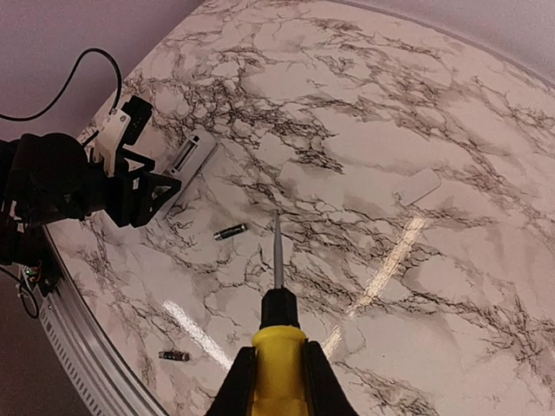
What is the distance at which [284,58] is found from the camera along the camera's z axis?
456 mm

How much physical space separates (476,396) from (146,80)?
0.751m

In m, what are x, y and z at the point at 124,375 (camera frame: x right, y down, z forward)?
(-0.206, 0.240, 0.341)

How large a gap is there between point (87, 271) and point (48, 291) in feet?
0.382

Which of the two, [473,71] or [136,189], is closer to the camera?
[136,189]

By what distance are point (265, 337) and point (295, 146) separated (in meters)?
0.324

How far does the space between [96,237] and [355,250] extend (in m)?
0.404

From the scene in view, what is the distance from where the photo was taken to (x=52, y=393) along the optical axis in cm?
36.3

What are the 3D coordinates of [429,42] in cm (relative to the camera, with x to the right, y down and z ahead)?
(25.8, -26.5, 38.7)

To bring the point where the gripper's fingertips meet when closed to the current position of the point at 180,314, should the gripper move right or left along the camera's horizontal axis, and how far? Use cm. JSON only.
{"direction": "left", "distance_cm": 11.6}

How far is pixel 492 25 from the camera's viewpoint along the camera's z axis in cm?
32.4

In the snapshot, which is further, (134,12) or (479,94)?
(134,12)

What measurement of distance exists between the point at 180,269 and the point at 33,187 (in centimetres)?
21.7

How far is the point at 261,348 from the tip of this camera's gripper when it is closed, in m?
0.011

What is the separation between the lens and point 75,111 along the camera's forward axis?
23.06 inches

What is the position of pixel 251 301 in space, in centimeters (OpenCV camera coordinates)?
(-2.1, 11.0, 33.2)

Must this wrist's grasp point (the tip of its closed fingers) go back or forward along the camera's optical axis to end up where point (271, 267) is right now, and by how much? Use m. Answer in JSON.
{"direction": "forward", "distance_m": 0.238}

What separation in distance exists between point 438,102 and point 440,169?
10.4cm

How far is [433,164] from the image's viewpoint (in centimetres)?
32.4

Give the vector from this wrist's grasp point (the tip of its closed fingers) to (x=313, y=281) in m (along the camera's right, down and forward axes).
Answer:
(0.045, 0.032, 0.227)

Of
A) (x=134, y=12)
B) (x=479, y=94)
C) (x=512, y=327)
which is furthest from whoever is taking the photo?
(x=134, y=12)

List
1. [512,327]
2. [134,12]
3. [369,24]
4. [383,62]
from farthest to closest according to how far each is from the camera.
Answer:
[134,12] → [369,24] → [383,62] → [512,327]

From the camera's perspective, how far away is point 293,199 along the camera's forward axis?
0.361 meters

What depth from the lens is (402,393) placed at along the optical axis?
24.7 centimetres

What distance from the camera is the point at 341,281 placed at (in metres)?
0.311

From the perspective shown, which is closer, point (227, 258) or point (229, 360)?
point (229, 360)

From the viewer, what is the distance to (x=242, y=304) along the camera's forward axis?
1.096 ft
